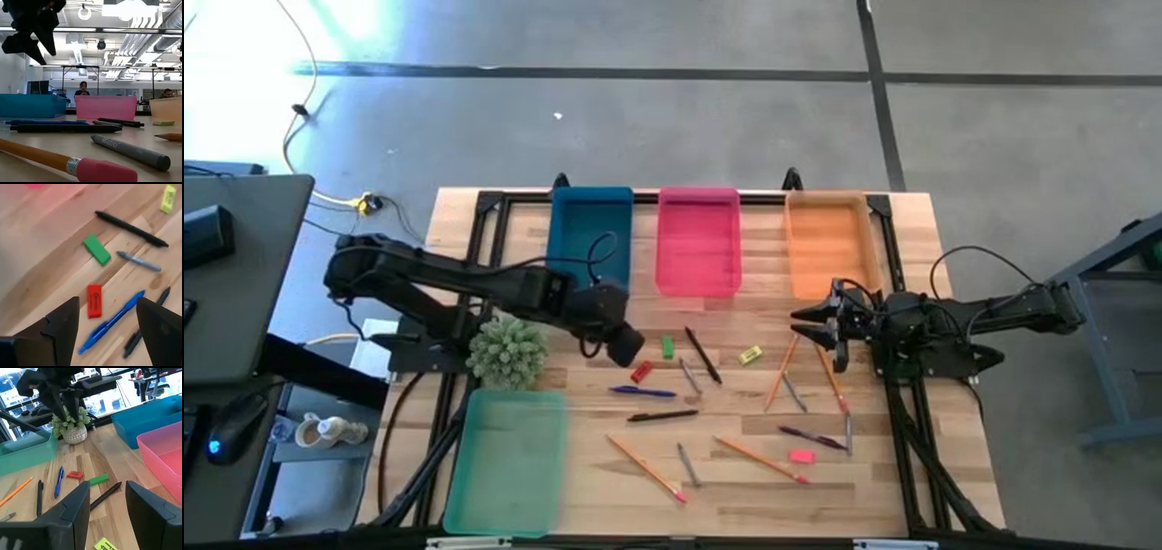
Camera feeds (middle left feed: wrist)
Is the red eraser seen at 94,300 less than 20 cm from where the fingers end? (Y/N)
Y
